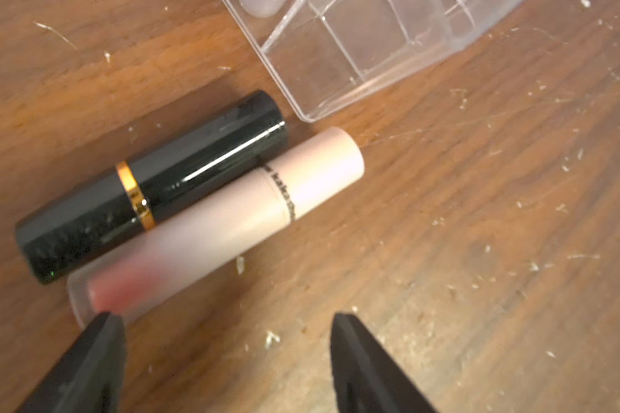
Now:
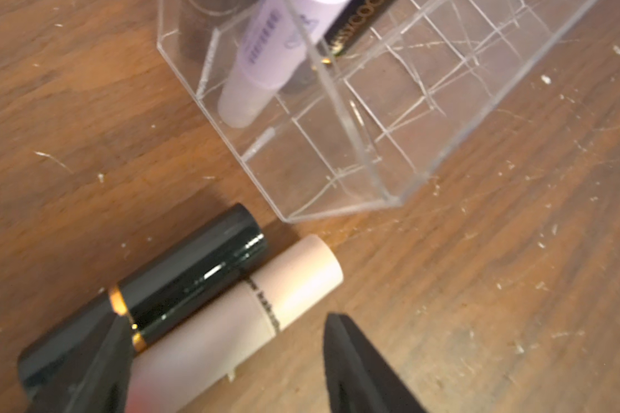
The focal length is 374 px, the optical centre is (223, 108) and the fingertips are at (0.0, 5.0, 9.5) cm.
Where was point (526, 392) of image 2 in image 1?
[537, 308]
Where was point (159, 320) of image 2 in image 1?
[170, 201]
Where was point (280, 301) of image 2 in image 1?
[299, 189]
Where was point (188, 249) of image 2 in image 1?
[204, 130]
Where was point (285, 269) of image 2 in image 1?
[304, 157]
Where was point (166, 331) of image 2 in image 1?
[176, 211]
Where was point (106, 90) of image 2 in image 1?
out of view
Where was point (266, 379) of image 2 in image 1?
[276, 275]
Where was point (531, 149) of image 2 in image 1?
[564, 72]
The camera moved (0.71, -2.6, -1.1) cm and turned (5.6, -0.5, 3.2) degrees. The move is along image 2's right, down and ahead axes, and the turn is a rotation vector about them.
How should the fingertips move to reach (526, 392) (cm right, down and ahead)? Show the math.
Match in image 1: (537, 308)
Lens distortion: small
Corrected for the turn = (537, 308) rotated by (-5.6, 0.5, -3.2) degrees = (574, 340)
Shift in y = 340 - 392 = -52 px
Pixels from centre = 340 - 108 = 232 px
Depth = (focal length * move down - pixels from centre * move ahead) / shift = (374 * (-2.6) - 232 * (-1.1)) / (-52) = (-972.4 - (-255.2)) / (-52) = -717.2 / (-52) = 13.8 cm
Right of the camera ~ 11.2 cm
Down from the camera ~ 9.8 cm
Offset = (right, down, depth) - fingertips = (11.2, 9.8, 13.8) - (0.0, 5.0, 9.5) = (11.2, 4.8, 4.3) cm
Would closing now pinch that exact spot? no
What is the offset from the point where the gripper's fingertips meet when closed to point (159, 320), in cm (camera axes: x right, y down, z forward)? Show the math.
Match in image 1: (170, 201)
Lens distortion: small, but non-square pixels can throw off triangulation
Depth ~ 11.5 cm
Right of the camera ~ -2.0 cm
Down from the camera ~ 6.0 cm
Offset = (right, down, depth) - fingertips = (-2.0, 6.0, 11.5) - (0.0, 5.0, 9.5) = (-2.0, 1.0, 2.0) cm
Would closing now pinch that exact spot? maybe
